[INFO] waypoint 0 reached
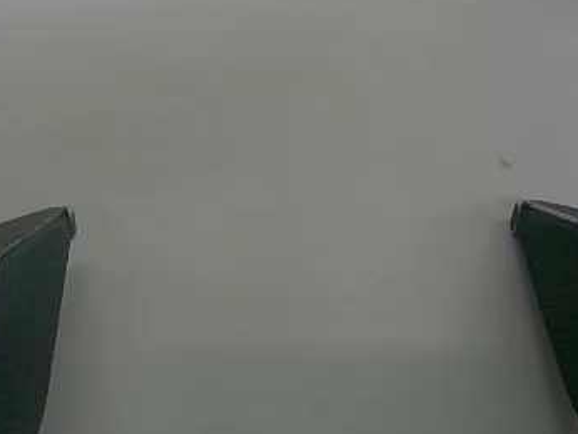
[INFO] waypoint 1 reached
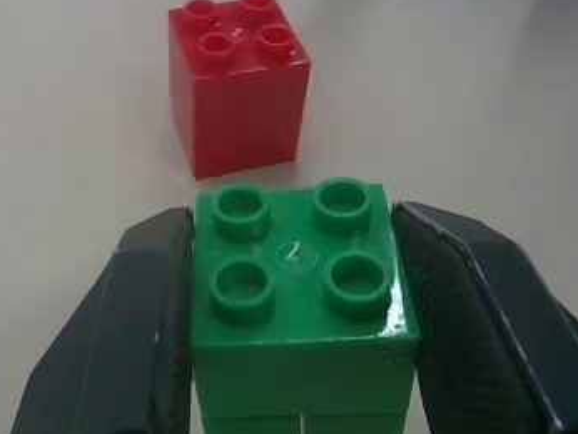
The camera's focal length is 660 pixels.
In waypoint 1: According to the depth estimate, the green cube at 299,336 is 8.8 cm from the camera.
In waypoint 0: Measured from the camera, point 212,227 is 10.3 cm away.
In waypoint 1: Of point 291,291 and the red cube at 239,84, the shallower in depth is point 291,291.
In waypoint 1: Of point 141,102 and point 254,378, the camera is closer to point 254,378.
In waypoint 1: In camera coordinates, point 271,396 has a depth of 9.5 cm.
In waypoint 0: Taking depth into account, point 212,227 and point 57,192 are 2.7 cm apart.
